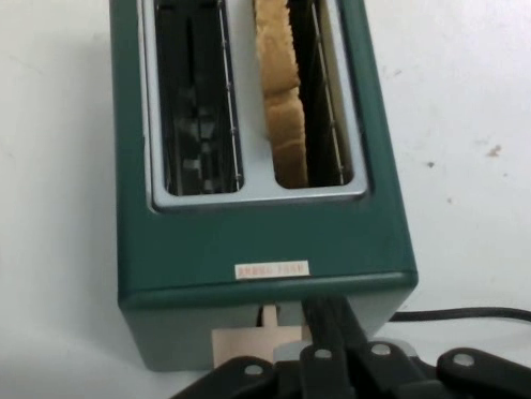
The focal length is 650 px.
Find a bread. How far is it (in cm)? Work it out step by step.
Location: (284, 113)
Edge pixels: (264, 95), (297, 91)
Size in pixels = √((297 − 264)² + (95 − 91)²) = 33 px
Actual size ≈ 1.4 cm
Depth = focal length × actual size / size in pixels = 650 × 1.4 / 33 = 27.6 cm
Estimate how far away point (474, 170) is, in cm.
46.2
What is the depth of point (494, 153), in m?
0.467
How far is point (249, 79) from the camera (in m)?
0.297
